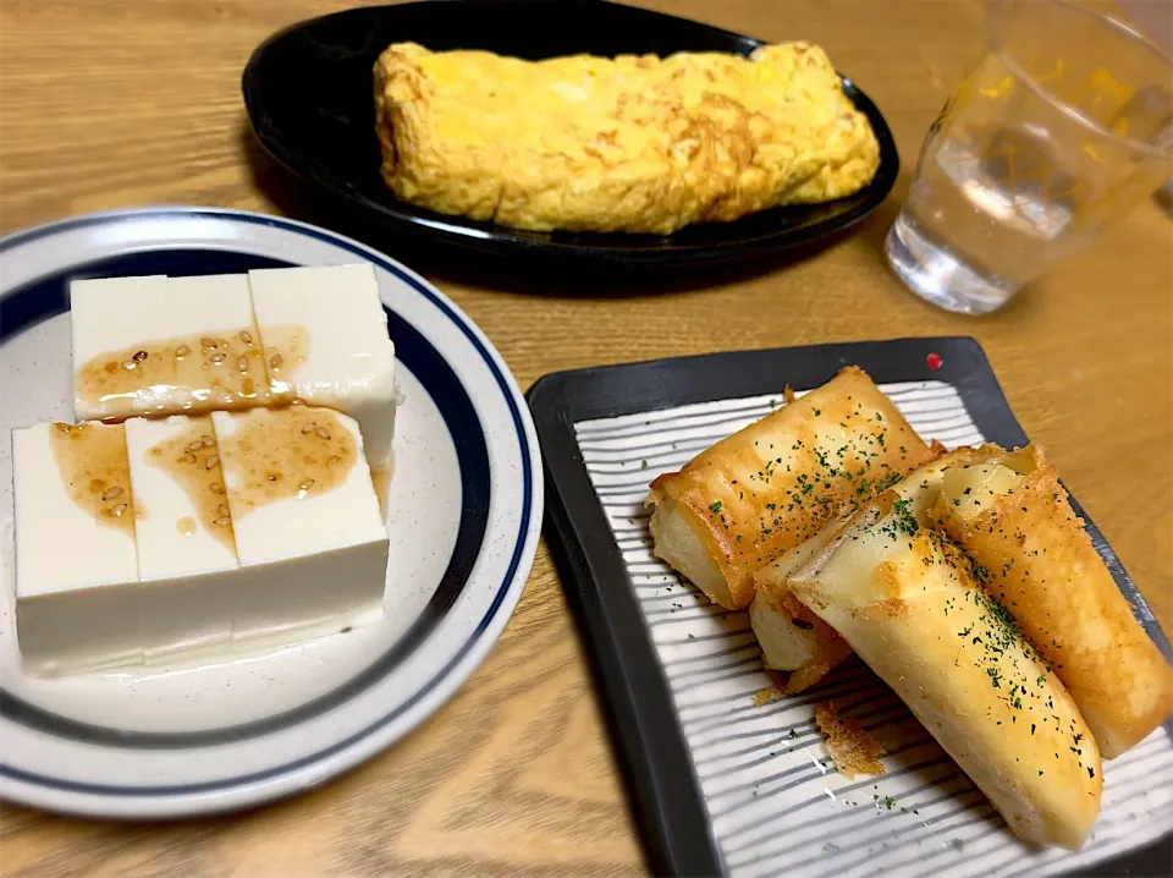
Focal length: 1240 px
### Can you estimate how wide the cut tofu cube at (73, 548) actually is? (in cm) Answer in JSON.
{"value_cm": 2.3}

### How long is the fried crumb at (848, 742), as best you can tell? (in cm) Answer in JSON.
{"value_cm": 2.0}

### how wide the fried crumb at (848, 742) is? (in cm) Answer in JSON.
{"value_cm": 1.1}

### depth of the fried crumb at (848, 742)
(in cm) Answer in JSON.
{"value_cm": 29.3}

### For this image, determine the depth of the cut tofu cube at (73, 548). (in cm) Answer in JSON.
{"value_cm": 24.2}

